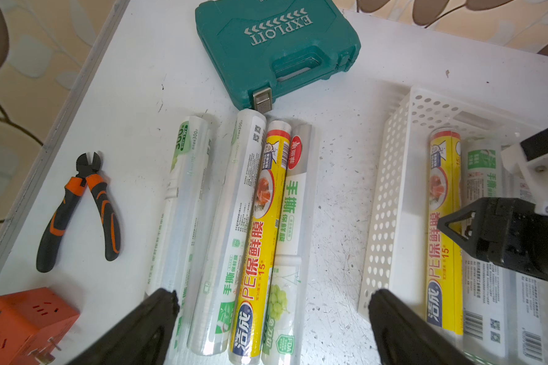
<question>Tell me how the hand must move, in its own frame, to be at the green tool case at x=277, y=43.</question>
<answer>Right by 0.7 centimetres, up by 12.5 centimetres, forward by 33.9 centimetres</answer>
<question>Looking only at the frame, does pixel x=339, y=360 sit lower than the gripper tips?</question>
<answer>Yes</answer>
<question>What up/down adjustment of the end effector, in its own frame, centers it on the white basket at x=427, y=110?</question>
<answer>Up by 3.4 centimetres</answer>
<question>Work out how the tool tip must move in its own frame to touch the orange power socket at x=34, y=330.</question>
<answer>Left by 25.2 centimetres, down by 14.1 centimetres, forward by 6.6 centimetres</answer>
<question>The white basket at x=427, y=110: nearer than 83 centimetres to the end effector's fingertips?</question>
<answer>Yes</answer>
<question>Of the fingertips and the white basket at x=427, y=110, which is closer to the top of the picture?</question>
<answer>The white basket at x=427, y=110</answer>
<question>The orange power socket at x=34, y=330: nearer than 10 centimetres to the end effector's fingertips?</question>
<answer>No</answer>
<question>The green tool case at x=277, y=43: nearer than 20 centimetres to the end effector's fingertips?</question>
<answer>No</answer>
